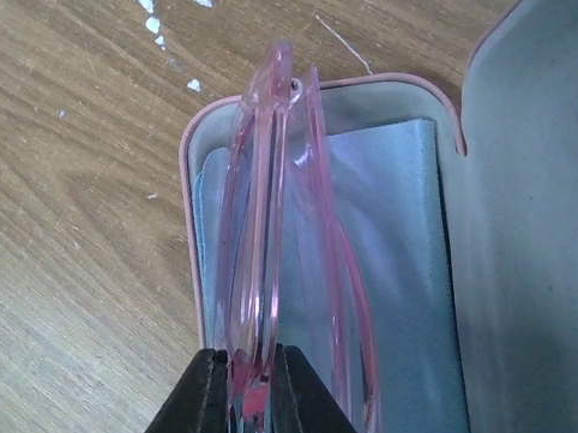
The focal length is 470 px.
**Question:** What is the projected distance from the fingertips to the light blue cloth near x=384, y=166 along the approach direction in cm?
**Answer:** roughly 3.7 cm

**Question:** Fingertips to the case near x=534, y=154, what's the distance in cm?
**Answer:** roughly 6.9 cm

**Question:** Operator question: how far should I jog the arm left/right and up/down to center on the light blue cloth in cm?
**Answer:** 3.3 cm right, 3.1 cm up

